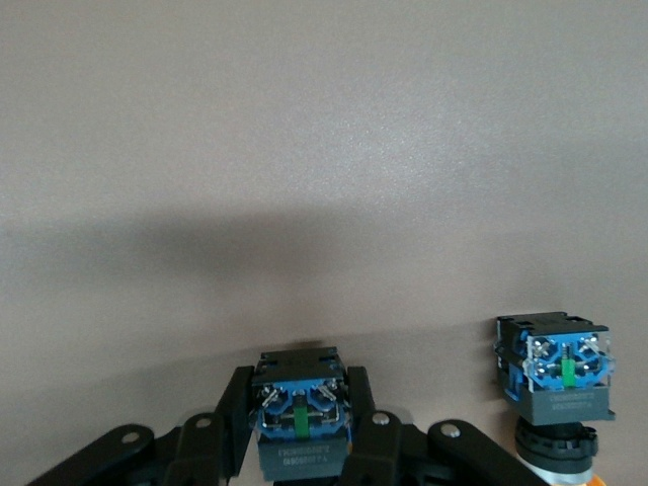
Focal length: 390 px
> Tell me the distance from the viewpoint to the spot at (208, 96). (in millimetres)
161 millimetres
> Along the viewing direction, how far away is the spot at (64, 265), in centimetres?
16.5 centimetres
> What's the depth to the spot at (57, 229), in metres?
0.163 metres
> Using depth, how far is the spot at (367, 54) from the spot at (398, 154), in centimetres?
4.3 centimetres
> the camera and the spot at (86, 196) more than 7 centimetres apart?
yes
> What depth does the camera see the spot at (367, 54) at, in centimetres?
16.2 centimetres
